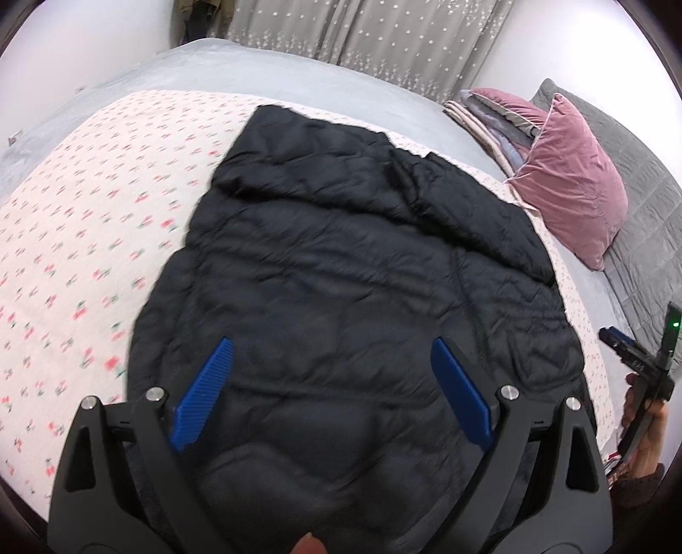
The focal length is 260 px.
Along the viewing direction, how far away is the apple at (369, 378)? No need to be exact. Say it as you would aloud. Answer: Not visible
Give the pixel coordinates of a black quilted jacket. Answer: (341, 264)
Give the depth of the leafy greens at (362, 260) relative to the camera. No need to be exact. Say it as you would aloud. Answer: Not visible
